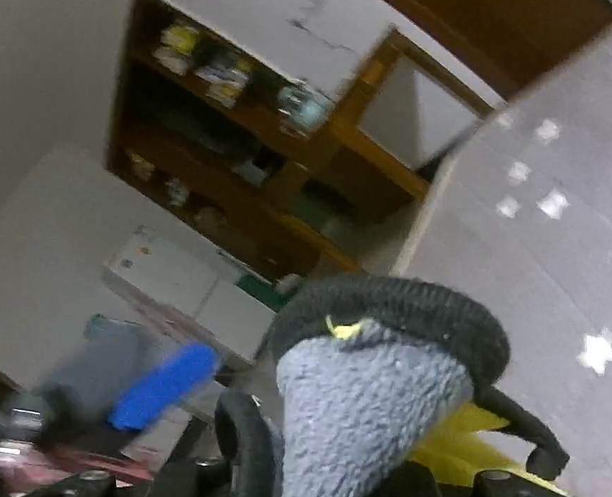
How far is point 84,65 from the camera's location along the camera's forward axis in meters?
3.590

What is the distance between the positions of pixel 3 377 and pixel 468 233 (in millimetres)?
4571

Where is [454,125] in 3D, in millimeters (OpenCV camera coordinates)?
(768, -650, 2595)

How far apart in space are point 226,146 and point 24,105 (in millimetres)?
1888

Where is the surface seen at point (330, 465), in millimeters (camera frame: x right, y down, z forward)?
(4, 29, 67)

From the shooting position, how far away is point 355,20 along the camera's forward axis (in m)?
2.391

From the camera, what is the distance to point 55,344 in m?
4.190

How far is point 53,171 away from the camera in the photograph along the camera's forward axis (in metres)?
4.573

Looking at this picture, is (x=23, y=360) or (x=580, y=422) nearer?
(x=580, y=422)

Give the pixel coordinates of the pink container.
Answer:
(42, 459)

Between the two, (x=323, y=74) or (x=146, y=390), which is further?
(x=323, y=74)

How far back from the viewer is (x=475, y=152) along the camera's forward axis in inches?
22.64

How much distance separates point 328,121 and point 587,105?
156.6cm

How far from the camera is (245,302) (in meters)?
4.504

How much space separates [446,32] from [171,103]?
2.713 metres

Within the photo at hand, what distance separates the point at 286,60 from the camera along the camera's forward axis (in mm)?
2815

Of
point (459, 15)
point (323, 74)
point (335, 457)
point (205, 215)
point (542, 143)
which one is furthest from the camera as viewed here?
point (205, 215)

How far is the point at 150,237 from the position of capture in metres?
4.386
